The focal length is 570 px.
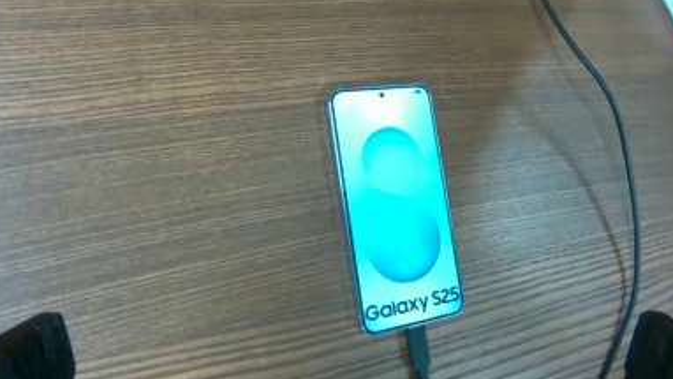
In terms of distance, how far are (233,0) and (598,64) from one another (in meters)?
0.285

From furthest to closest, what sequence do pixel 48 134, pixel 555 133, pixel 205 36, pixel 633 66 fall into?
pixel 633 66 → pixel 555 133 → pixel 205 36 → pixel 48 134

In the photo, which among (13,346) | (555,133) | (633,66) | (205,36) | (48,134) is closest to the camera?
(13,346)

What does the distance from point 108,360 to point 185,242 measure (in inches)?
2.64

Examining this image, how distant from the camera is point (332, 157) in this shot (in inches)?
13.55

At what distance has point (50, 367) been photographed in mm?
92

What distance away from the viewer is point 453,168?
37.5 cm

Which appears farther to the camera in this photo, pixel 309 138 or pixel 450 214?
pixel 450 214

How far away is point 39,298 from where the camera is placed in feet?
0.927

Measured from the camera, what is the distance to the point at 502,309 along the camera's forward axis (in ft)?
1.245

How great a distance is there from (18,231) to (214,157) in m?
0.101

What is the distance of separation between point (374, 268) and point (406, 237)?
0.028 metres

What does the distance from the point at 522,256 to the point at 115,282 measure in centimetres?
25.5

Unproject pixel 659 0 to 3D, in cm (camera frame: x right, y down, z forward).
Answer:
(27.8, -16.1, 46.7)

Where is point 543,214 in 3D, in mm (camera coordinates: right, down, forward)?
(145, 17, 399)

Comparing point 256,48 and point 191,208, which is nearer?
point 191,208

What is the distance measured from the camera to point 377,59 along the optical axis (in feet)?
1.185

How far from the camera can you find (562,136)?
1.351ft

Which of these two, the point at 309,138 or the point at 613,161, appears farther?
the point at 613,161

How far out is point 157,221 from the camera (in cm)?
30.5

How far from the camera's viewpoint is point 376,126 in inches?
13.68

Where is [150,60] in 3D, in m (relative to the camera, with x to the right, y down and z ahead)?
(-0.102, -0.071, 0.310)

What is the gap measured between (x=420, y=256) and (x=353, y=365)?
0.244 feet
